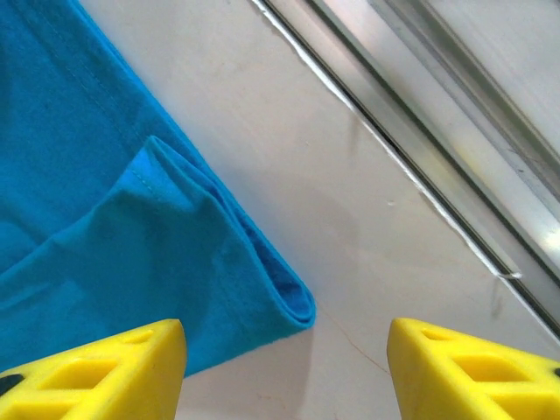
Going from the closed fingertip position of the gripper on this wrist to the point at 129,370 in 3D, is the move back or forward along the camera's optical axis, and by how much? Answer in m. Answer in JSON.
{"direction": "back", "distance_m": 0.028}

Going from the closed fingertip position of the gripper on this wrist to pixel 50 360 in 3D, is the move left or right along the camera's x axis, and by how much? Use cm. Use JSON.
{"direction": "left", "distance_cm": 4.9}

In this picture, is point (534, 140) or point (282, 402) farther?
point (282, 402)

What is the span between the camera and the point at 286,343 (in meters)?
0.14

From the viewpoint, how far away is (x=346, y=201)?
113mm

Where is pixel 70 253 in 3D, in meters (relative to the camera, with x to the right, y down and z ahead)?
(-0.089, 0.018, 0.144)

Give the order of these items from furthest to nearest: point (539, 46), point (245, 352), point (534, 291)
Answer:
1. point (245, 352)
2. point (534, 291)
3. point (539, 46)

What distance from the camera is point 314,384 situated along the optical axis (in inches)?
5.66

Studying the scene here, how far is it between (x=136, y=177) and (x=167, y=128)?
0.02 metres

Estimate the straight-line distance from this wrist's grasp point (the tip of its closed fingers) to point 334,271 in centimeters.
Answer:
3.7

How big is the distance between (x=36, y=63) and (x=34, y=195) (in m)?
0.05

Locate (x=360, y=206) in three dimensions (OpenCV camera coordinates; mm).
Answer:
(26, -1, 113)

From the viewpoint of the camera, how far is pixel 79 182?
13.8 centimetres

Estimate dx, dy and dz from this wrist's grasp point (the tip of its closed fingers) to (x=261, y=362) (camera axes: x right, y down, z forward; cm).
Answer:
(-1.0, 3.1, 5.4)

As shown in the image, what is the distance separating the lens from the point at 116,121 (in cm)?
12.3

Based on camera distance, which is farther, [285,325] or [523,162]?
[285,325]

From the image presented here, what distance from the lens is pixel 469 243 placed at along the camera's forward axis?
0.11 m

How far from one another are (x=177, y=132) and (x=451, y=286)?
4.17 inches

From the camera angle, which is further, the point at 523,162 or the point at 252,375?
the point at 252,375

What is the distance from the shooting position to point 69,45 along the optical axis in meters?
0.12

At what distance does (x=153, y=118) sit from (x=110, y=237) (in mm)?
52

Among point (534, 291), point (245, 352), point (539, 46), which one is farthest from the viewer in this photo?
point (245, 352)

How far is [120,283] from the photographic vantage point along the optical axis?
0.474ft

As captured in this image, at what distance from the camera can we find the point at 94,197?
138mm

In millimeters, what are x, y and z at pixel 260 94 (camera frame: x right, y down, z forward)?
(-6, -37, 109)

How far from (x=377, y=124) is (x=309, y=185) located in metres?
0.03

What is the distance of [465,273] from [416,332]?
42 millimetres
